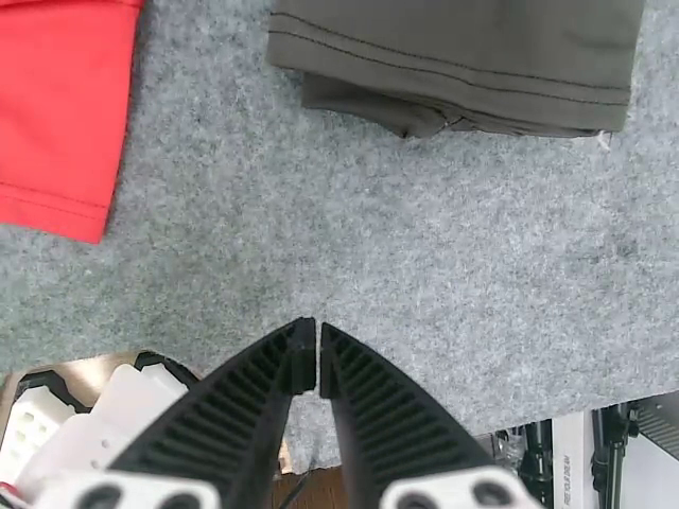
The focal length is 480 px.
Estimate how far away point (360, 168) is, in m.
0.234
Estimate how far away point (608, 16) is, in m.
0.200
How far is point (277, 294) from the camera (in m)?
0.244
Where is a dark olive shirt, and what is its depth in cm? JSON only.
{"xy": [456, 54], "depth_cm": 20.4}
